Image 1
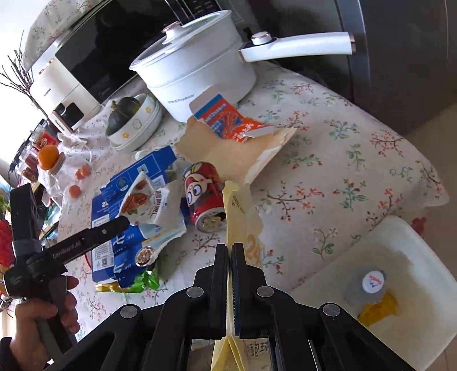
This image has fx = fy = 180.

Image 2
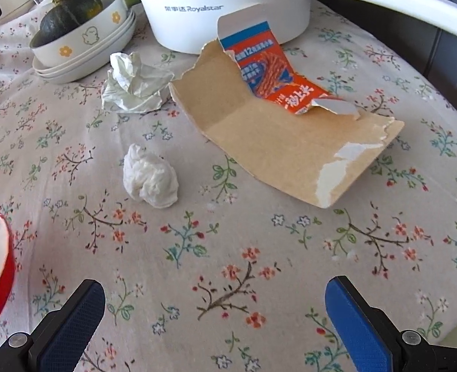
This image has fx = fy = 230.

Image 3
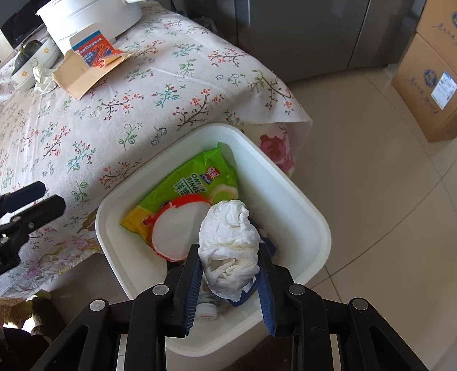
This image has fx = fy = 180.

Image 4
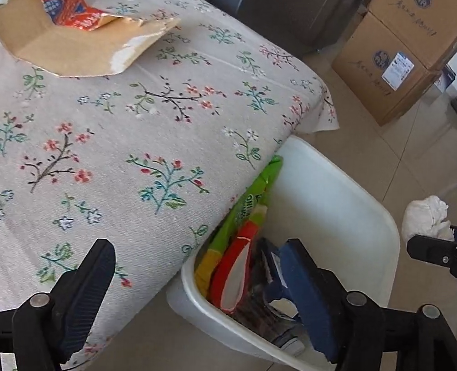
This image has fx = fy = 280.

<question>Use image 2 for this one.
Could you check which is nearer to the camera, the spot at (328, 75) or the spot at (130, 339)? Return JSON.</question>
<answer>{"value": "spot at (130, 339)"}</answer>
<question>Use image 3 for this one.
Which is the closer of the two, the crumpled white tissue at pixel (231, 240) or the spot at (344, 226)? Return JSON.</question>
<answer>{"value": "crumpled white tissue at pixel (231, 240)"}</answer>
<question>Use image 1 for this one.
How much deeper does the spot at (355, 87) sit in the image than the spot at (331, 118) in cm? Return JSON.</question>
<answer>{"value_cm": 9.5}</answer>
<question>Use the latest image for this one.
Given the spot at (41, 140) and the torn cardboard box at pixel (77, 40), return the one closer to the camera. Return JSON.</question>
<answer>{"value": "spot at (41, 140)"}</answer>
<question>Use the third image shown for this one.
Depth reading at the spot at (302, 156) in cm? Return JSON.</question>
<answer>{"value_cm": 55.5}</answer>
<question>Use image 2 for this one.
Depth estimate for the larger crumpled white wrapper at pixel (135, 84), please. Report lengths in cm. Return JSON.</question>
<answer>{"value_cm": 22.9}</answer>
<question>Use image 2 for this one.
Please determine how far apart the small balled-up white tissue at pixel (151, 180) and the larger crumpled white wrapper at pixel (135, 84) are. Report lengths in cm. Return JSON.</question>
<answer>{"value_cm": 10.4}</answer>
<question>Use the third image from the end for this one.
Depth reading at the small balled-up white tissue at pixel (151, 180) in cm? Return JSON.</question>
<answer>{"value_cm": 19.3}</answer>
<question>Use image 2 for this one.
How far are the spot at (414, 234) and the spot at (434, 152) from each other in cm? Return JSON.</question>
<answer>{"value_cm": 9.2}</answer>
